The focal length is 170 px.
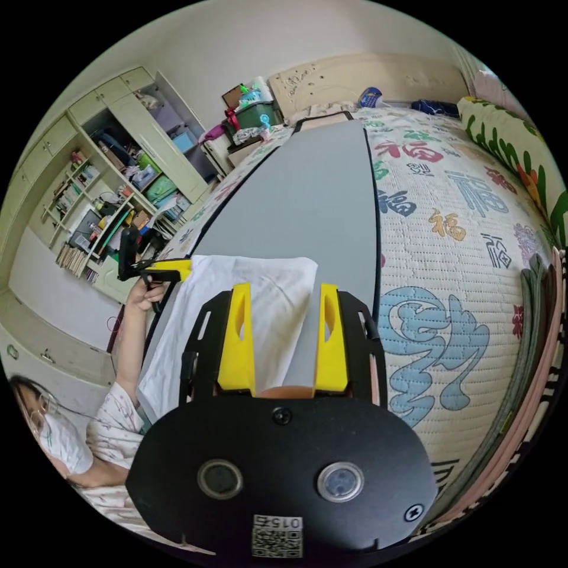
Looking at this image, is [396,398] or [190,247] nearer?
[396,398]

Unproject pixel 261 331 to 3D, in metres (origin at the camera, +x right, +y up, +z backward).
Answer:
(-0.033, -0.068, -0.258)

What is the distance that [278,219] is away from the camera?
0.401 metres

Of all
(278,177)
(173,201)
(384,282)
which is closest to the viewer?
(384,282)

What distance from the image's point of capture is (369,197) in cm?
31.5

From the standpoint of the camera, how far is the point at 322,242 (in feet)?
1.001

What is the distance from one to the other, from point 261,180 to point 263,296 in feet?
1.884

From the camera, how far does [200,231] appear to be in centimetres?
63.4

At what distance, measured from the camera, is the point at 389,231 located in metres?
0.271

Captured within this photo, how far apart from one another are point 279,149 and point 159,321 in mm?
1149

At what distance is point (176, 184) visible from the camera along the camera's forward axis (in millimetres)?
2182

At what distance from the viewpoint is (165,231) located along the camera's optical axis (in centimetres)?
210.9

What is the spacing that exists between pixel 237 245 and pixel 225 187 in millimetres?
760

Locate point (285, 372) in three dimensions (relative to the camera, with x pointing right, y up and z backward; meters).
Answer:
(0.005, -0.115, -0.210)

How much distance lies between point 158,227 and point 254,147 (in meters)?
1.748

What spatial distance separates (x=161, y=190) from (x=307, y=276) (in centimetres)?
314.2

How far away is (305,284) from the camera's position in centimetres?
25.9

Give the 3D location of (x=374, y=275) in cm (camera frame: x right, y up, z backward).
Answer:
(14.3, 1.9, -23.4)

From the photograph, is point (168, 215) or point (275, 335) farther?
point (168, 215)

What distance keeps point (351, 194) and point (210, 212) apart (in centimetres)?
68.1

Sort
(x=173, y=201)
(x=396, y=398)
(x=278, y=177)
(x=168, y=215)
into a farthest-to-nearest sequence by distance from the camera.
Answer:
(x=168, y=215), (x=173, y=201), (x=278, y=177), (x=396, y=398)

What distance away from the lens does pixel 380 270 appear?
24.4 centimetres
